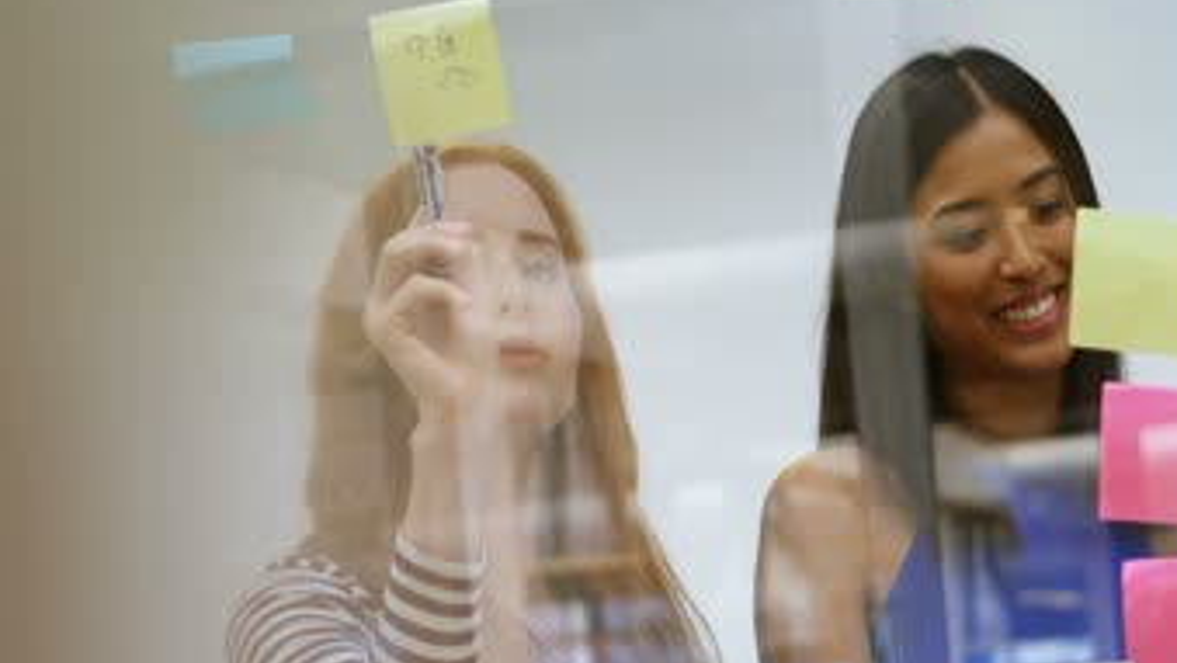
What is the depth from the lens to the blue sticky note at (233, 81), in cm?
260.7
